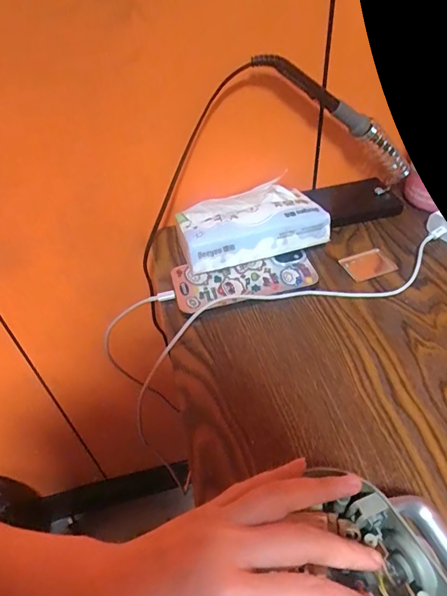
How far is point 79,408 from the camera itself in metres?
0.811

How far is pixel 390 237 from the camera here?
0.454 metres

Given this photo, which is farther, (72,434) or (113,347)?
(72,434)

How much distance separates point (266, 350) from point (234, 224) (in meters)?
0.128

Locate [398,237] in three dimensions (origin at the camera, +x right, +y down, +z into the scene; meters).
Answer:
(0.191, -0.067, 0.453)

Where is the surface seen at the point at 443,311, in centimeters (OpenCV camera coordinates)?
(20.1, 1.2, 37.9)

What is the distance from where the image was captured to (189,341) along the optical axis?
0.379 meters

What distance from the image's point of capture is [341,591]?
7.03 inches

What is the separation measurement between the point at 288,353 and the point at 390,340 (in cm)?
8.9

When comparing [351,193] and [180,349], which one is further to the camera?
[351,193]

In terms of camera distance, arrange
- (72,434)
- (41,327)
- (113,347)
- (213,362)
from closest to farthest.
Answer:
(213,362) < (113,347) < (41,327) < (72,434)

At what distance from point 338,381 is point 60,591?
0.234 metres

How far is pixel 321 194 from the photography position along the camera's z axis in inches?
19.68

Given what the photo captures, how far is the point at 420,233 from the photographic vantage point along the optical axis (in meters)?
0.446

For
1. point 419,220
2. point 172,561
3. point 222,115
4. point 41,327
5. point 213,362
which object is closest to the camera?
point 172,561

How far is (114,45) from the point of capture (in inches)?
12.44

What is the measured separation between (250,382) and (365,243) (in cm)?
21.2

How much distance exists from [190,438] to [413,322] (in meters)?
0.221

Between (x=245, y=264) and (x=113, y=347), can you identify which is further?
(x=113, y=347)

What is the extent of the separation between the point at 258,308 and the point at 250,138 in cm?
17.9

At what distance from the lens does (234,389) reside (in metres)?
0.344

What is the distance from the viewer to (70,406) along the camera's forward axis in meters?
0.814

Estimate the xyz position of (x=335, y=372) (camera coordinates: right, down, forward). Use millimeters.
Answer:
(93, 62, 346)
